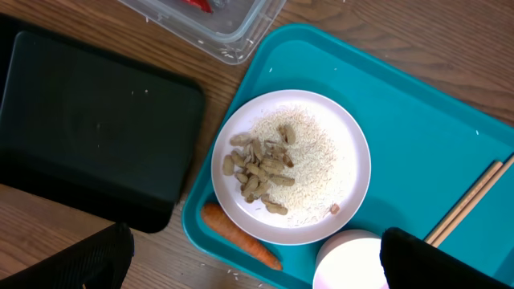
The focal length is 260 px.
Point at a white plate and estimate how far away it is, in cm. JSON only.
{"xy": [263, 224], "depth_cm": 33.1}
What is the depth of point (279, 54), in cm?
30.8
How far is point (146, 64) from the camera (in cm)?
31.8
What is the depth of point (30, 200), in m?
0.35
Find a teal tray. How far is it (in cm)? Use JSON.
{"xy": [436, 141], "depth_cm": 31.4}
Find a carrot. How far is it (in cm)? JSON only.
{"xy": [214, 217], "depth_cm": 31.2}
